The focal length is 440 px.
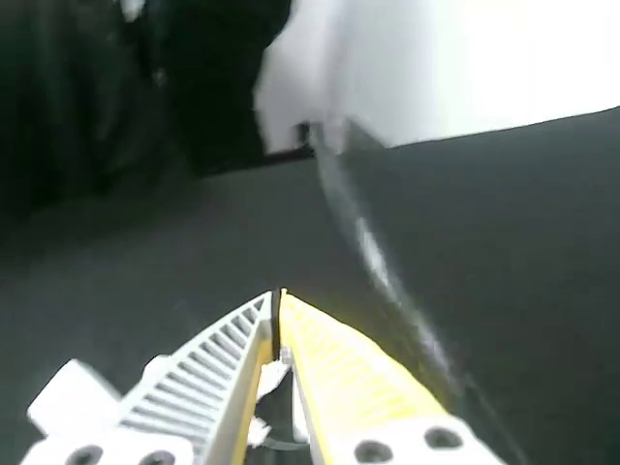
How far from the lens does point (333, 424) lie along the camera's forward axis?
8.0cm

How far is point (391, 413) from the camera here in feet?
0.258

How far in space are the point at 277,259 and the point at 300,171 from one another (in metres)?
0.158

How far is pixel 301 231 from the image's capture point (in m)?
0.417

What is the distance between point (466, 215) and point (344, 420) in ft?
1.306

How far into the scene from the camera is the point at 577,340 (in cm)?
31.7

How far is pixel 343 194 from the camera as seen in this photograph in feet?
1.545

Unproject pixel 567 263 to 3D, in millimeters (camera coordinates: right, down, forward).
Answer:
(234, 32, 387)

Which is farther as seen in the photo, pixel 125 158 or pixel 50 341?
pixel 125 158

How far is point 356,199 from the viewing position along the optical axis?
1.523 ft

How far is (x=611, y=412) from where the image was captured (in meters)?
0.272

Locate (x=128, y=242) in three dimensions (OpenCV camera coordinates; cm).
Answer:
(-15.3, 1.4, 39.5)

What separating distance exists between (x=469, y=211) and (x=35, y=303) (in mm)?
395

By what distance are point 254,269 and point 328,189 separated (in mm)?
150

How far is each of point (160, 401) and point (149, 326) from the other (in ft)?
0.812

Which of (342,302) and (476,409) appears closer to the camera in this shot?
(476,409)

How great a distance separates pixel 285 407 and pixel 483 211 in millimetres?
293

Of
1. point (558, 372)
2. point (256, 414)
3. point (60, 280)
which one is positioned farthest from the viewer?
point (60, 280)

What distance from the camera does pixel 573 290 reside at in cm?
35.9

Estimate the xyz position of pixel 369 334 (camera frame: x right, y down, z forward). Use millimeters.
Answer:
(50, 77, 317)

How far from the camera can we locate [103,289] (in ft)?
1.138

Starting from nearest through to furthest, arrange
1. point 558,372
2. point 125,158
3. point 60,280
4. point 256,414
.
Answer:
point 256,414
point 558,372
point 60,280
point 125,158
